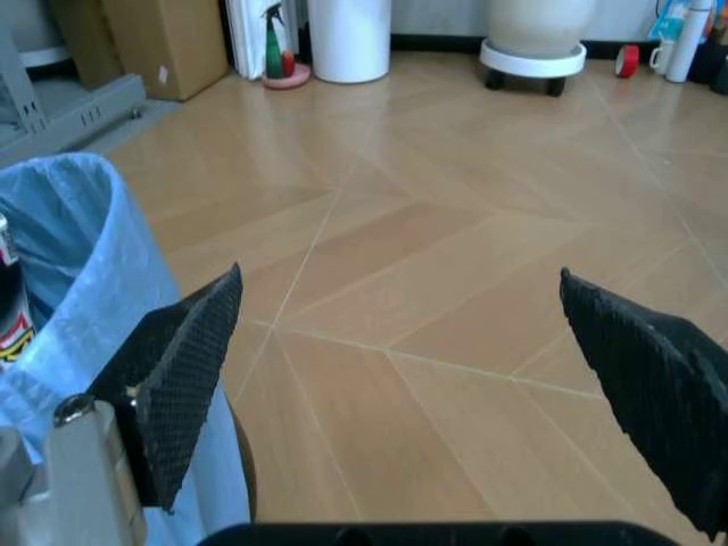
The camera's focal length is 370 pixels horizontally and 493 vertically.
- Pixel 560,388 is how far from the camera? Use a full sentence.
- In this image, the depth of pixel 560,388 is roughly 562 mm.
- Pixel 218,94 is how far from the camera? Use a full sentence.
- In this image, the depth of pixel 218,94 is roughly 1539 mm.
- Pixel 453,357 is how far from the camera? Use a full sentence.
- In this image, the depth of pixel 453,357 is roughly 606 mm.
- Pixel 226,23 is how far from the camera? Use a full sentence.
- In this image, the depth of pixel 226,23 is roughly 1676 mm.
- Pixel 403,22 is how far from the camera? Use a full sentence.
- In this image, the depth of pixel 403,22 is roughly 1889 mm.
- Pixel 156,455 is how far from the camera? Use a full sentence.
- In this image, the depth of pixel 156,455 is roughly 74 mm.
